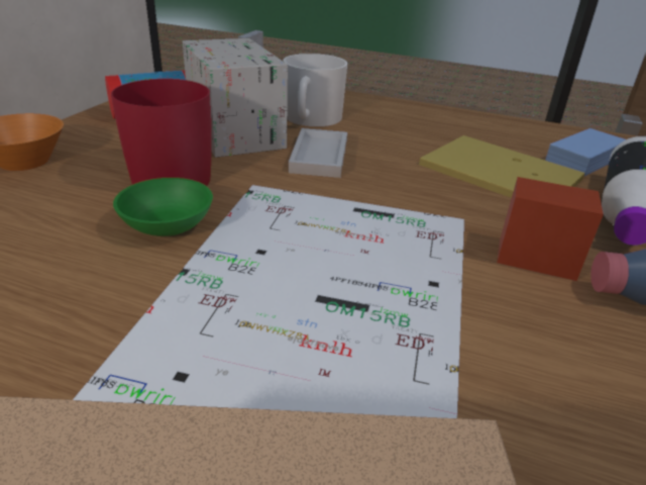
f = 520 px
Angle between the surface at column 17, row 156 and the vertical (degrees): 31°
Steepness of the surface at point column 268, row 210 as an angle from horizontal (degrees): 0°
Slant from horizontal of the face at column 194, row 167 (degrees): 85°
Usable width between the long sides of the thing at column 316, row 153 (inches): 1.8 in
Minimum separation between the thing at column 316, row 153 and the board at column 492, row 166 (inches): 3.4 in
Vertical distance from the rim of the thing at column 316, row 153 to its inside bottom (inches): 0.3 in
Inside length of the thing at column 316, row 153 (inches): 3.6 in
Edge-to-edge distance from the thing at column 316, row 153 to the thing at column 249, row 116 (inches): 0.5 in
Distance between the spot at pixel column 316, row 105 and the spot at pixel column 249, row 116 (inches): 4.8 in
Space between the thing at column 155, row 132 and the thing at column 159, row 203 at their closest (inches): 0.3 in
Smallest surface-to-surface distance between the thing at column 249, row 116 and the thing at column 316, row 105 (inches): 1.2 in
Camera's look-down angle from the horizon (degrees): 33°
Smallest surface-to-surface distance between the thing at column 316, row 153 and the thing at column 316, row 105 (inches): 0.9 in
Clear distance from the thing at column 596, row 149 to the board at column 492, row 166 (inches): 0.3 in
